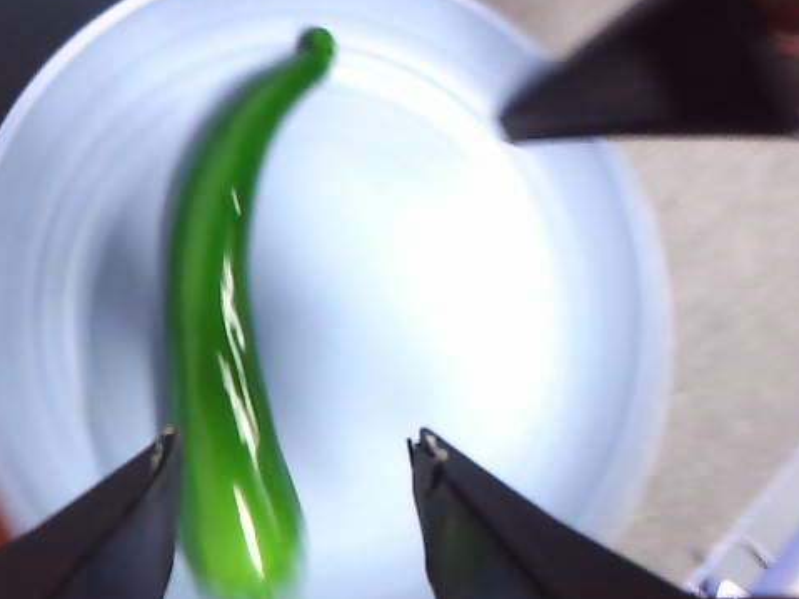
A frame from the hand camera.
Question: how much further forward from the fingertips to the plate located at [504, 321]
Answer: Roughly 16.8cm.

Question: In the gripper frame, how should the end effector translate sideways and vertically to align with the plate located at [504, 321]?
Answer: Right by 7.8cm / down by 3.8cm.

